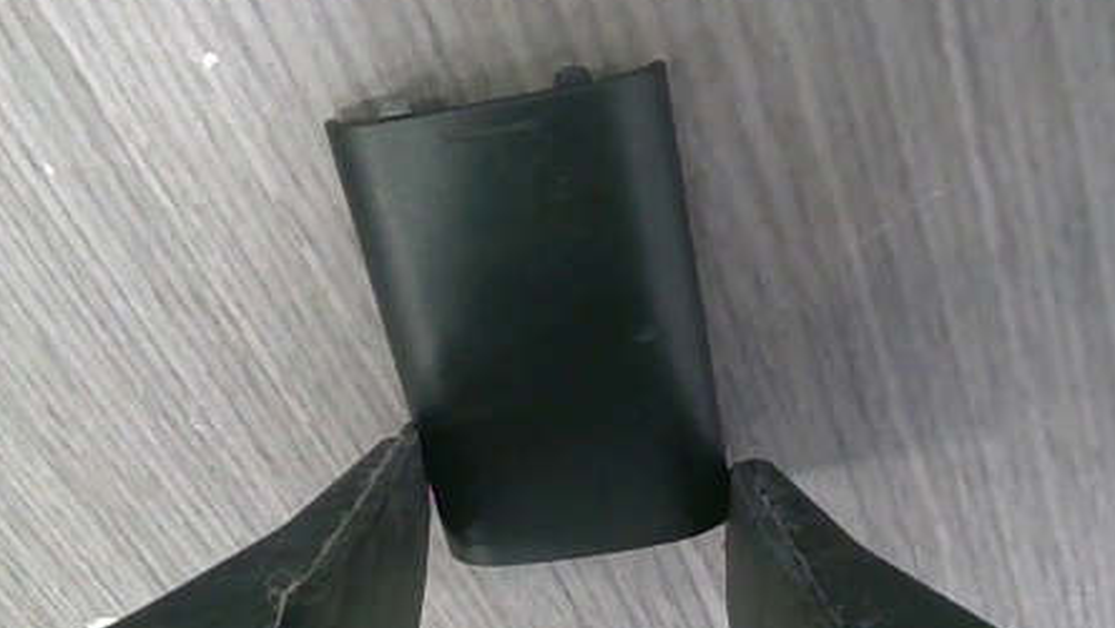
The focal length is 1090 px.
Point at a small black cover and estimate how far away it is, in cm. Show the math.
Position in the image: (548, 305)
Edges: (393, 349), (698, 290)
Apparent size = √((698 − 393)² + (349 − 290)²) = 311 px
Physical size ≈ 3.8 cm
Distance from the camera = focal length × physical size ÷ apparent size = 1090 × 3.8 ÷ 311 = 13.3 cm
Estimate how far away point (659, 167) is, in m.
0.124
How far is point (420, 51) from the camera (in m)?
0.125
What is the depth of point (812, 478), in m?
0.157
